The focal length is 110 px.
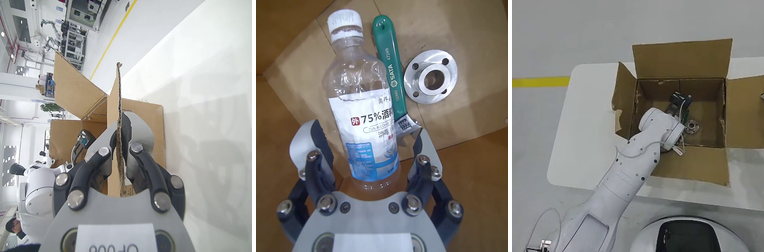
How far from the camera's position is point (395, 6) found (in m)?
0.120

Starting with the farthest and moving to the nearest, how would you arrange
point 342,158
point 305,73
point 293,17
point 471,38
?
1. point 342,158
2. point 305,73
3. point 471,38
4. point 293,17

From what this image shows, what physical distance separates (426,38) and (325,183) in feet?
0.589

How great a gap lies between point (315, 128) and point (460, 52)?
0.604ft

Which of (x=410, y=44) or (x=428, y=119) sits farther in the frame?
(x=428, y=119)

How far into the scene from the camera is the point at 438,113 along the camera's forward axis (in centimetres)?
17.4

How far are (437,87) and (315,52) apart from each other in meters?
0.165

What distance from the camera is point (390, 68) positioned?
0.454ft

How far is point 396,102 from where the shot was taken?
155 millimetres

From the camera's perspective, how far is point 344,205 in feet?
0.193

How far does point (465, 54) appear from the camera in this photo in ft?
0.455

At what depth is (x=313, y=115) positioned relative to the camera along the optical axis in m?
0.185

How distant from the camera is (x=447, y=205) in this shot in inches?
2.82

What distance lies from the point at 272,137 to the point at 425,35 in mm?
244

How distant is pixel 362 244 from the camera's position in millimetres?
47

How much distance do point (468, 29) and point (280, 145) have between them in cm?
29.0

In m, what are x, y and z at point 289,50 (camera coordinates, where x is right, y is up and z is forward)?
(-0.131, 0.107, 0.143)

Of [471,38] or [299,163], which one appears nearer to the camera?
[299,163]

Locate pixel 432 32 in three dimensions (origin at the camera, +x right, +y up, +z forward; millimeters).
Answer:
(58, 107, 131)

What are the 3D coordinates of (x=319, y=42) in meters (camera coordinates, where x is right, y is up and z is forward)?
(-0.081, 0.109, 0.137)

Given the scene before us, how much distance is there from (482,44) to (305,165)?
223mm

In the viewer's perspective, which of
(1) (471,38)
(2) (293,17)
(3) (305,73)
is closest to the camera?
(2) (293,17)
